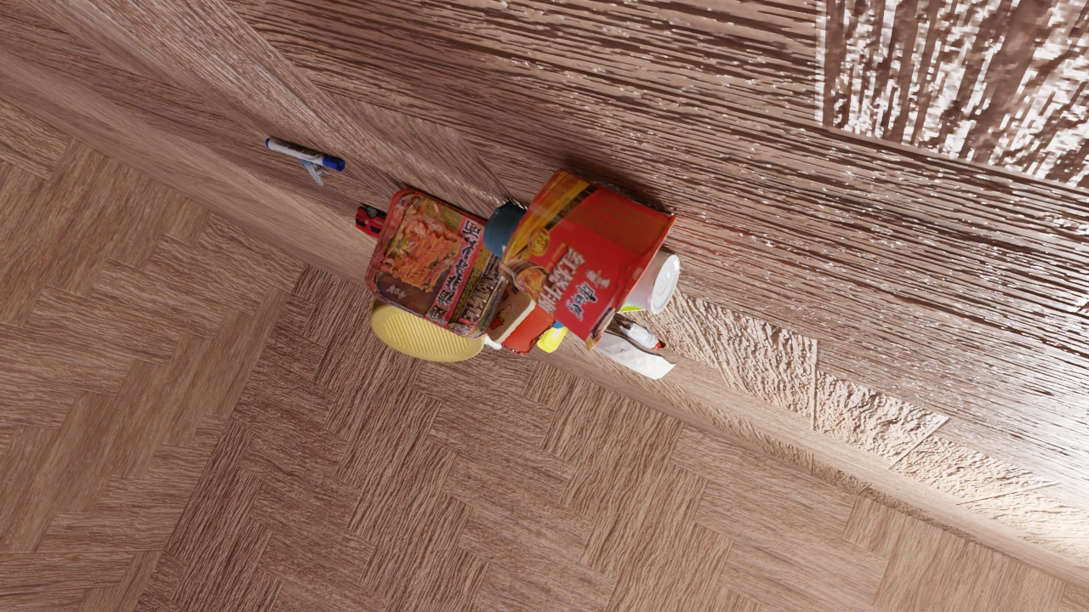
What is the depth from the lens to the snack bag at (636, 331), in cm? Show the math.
Edges: (613, 319), (664, 347)
True span across the line of sight ≈ 9.8 cm
Span in pixels = √((664 - 613)² + (347 - 319)²) = 58 px
Focal length ≈ 780 px
Depth = focal length × true span / span in pixels = 780 × 9.8 / 58 = 131.8 cm
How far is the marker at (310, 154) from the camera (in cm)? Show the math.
Edges: (265, 141), (344, 167)
True span across the line of sight ≈ 11.7 cm
Span in pixels = √((344 - 265)² + (167 - 141)²) = 83 px
Depth = focal length × true span / span in pixels = 780 × 11.7 / 83 = 110.0 cm
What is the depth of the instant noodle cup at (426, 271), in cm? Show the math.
Edges: (379, 234), (505, 287)
True span across the line of sight ≈ 18.8 cm
Span in pixels = √((505 - 379)² + (287 - 234)²) = 137 px
Depth = focal length × true span / span in pixels = 780 × 18.8 / 137 = 107.0 cm
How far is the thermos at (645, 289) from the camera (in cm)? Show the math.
Edges: (484, 229), (675, 290)
True span across the line of sight ≈ 21.5 cm
Span in pixels = √((675 - 484)² + (290 - 229)²) = 201 px
Depth = focal length × true span / span in pixels = 780 × 21.5 / 201 = 83.4 cm
